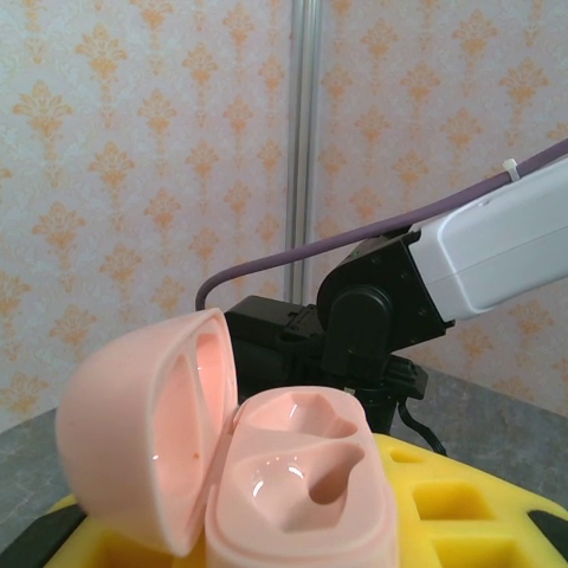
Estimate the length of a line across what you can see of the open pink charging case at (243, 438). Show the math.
Physical size ≈ 4.2 cm
Opposite edges: (57, 438), (372, 438)
Apparent size = 372 - 57 = 315 px
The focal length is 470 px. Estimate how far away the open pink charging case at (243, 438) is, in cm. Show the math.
Distance from the camera = focal length * physical size / apparent size = 470 * 4.2 / 315 = 6.3 cm
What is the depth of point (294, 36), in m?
0.739
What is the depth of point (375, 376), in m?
0.259
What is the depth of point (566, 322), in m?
0.629
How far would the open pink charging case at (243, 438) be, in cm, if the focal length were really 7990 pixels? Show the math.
Distance from the camera = focal length * physical size / apparent size = 7990 * 4.2 / 315 = 106.5 cm
